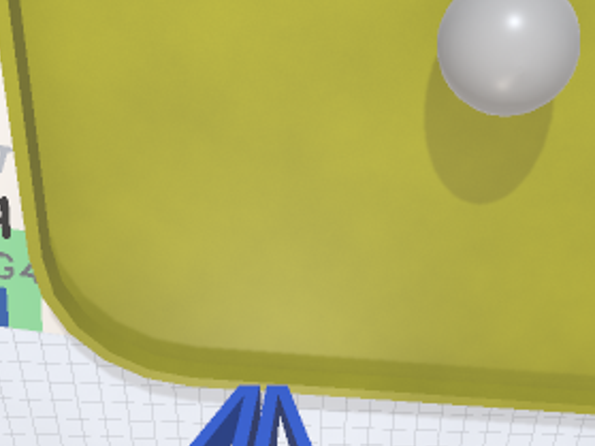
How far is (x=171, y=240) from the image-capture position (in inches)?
11.89

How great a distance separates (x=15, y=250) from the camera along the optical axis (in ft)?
1.027

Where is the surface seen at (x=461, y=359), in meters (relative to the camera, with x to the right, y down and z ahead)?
(0.069, 0.058, 0.324)

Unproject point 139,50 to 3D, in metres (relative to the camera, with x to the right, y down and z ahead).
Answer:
(-0.052, -0.057, 0.263)

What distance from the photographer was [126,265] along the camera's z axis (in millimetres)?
310

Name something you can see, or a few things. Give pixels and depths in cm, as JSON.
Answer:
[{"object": "tray", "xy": [329, 137], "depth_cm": 27.5}, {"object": "ball", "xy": [508, 43], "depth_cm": 21.1}]

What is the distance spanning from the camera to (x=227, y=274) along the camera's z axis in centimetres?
30.9

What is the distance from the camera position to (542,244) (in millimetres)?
292

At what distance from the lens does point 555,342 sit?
316 mm

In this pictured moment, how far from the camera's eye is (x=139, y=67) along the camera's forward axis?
26.7 cm

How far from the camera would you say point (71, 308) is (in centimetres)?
31.6

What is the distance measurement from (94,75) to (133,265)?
7.7 cm
